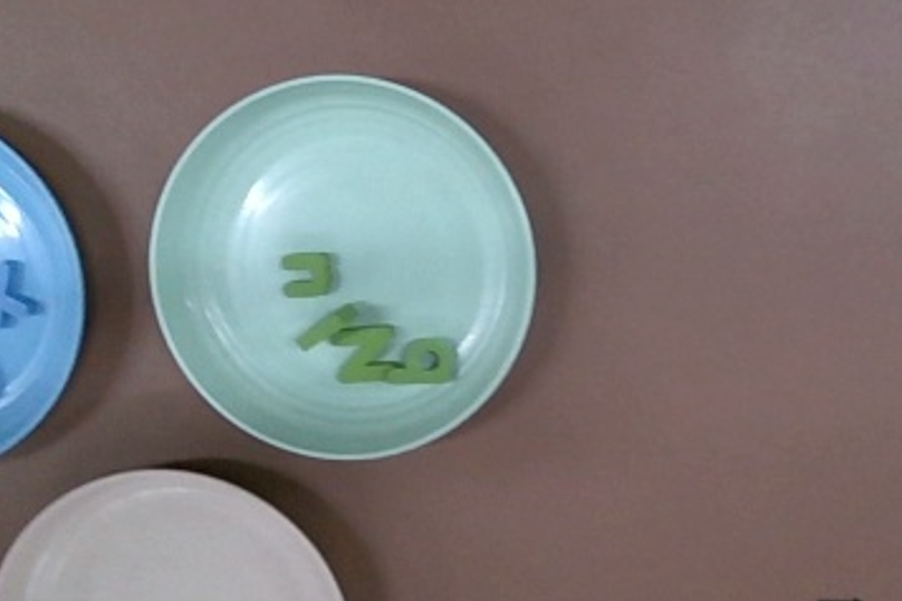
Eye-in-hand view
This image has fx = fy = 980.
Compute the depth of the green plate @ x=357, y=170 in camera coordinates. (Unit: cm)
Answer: 51 cm
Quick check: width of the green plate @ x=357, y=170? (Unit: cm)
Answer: 20 cm
